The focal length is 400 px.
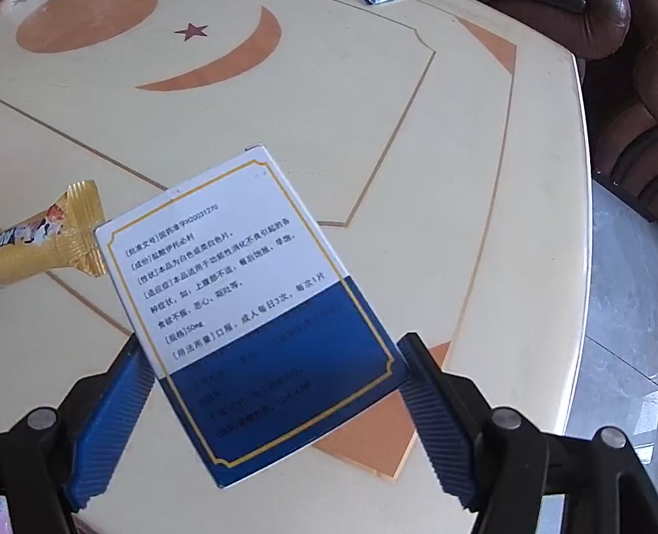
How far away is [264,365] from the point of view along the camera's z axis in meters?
0.103

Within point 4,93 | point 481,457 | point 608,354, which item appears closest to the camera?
point 481,457

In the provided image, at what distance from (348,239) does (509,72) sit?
1.168ft

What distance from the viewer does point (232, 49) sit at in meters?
0.373

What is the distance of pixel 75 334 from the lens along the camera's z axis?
22.4 cm

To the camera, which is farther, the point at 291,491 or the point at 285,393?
the point at 291,491

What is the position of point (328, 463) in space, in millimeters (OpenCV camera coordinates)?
(3, 119, 222)

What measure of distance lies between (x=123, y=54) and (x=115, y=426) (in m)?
0.416

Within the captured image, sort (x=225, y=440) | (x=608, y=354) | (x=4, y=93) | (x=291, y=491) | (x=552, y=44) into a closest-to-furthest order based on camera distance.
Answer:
(x=225, y=440)
(x=291, y=491)
(x=4, y=93)
(x=552, y=44)
(x=608, y=354)

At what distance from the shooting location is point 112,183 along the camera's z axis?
0.910 ft

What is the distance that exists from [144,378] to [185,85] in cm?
32.4

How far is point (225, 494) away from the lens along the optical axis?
20.3 cm

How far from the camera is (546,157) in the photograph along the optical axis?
0.378m

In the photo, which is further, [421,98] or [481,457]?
[421,98]

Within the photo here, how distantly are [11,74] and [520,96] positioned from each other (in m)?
0.614

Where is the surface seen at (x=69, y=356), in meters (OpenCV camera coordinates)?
(-0.165, 0.062, 0.217)

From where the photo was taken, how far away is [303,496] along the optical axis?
0.691 feet

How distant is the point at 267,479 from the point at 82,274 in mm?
184

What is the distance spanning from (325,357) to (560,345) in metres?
0.264

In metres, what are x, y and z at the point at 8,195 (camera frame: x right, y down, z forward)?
(-0.266, -0.056, 0.255)

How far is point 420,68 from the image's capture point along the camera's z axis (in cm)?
40.6

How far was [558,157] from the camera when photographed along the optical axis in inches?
15.13
